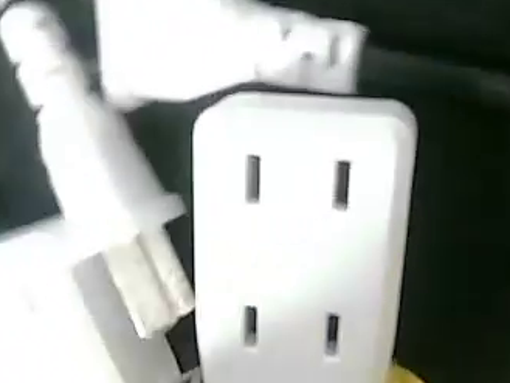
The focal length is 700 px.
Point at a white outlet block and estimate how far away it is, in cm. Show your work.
Position in the image: (301, 239)
Endpoints: (194, 268), (402, 277)
Span in the image = √((402 − 194)² + (277 − 268)²) = 208 px
Actual span ≈ 3.2 cm
Distance = focal length × actual span ÷ span in the image = 700 × 3.2 ÷ 208 = 10.8 cm
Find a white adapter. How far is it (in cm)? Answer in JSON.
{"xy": [42, 332], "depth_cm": 13.6}
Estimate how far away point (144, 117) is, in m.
0.120
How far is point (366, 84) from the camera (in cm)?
10.9
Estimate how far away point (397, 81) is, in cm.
10.8
